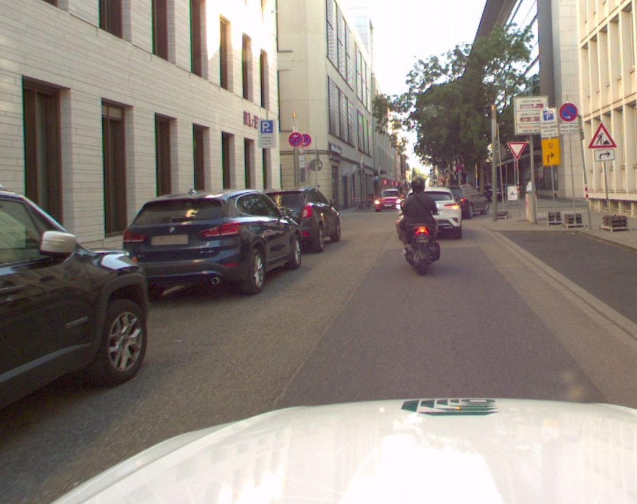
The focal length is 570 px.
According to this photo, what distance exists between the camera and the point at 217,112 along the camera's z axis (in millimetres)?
19848

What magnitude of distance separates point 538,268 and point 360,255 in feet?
14.4

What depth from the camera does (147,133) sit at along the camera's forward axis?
50.1 ft

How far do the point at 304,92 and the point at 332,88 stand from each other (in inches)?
176

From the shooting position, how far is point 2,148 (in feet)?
34.6

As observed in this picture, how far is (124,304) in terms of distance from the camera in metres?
5.27

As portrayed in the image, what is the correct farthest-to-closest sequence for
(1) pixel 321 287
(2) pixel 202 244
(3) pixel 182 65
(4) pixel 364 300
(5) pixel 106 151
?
(3) pixel 182 65
(5) pixel 106 151
(1) pixel 321 287
(2) pixel 202 244
(4) pixel 364 300

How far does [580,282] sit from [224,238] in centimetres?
520

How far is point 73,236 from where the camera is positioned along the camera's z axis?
445cm

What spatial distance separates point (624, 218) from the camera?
17405 mm

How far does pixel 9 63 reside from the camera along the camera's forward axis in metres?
10.7

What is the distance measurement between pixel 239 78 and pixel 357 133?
35.9m

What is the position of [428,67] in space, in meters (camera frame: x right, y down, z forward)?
(8.49, -13.93, 42.15)

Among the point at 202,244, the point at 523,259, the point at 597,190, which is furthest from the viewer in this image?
the point at 597,190

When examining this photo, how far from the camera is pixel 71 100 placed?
12304 mm

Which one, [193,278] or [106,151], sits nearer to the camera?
[193,278]

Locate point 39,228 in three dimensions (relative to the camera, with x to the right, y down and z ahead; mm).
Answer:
(-1842, -190, 4452)

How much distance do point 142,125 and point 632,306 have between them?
12.3m

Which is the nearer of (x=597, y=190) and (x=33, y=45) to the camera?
(x=33, y=45)

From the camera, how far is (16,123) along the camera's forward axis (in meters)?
10.9

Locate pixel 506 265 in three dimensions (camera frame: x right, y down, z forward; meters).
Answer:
(3.58, 0.28, 10.48)

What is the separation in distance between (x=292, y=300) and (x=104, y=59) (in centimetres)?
818

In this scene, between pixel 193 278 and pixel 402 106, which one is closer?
pixel 193 278
